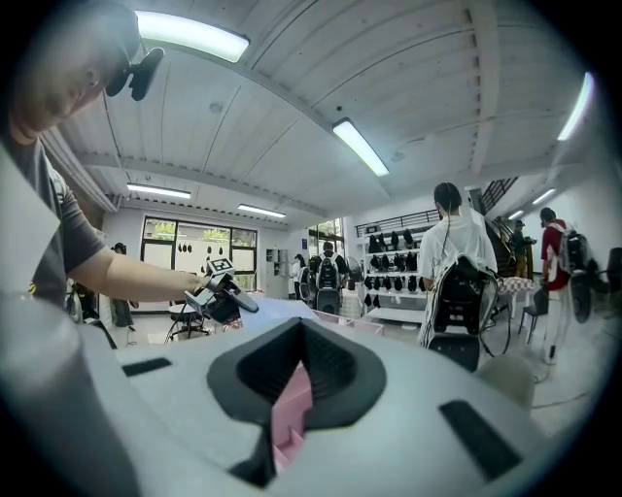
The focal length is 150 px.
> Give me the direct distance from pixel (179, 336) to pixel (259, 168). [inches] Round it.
133 inches
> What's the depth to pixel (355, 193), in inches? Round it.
129 inches
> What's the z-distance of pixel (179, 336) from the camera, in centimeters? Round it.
197 centimeters
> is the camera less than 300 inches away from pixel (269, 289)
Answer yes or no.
yes
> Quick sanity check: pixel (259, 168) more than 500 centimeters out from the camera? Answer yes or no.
no
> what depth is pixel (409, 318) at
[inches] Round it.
90 inches
